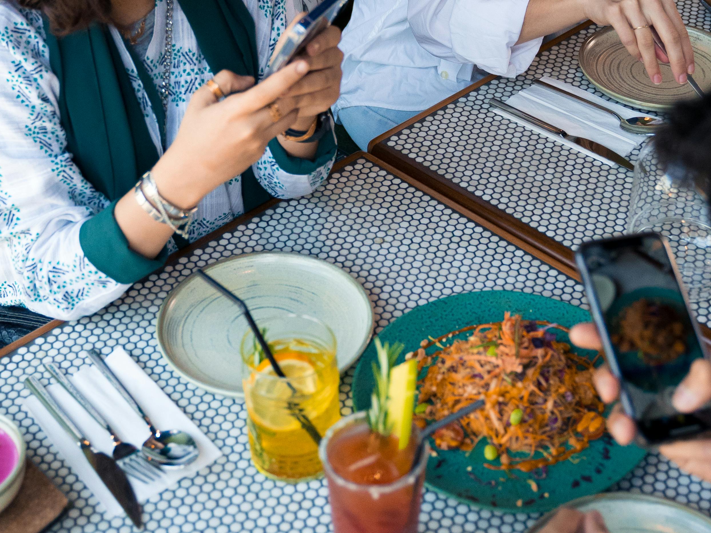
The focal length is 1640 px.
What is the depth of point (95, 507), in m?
1.382
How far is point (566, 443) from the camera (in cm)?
143.1
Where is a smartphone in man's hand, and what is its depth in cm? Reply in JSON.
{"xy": [647, 332], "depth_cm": 137.0}
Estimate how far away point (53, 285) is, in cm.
160.1
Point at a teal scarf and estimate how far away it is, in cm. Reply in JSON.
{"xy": [121, 114], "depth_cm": 181.3}
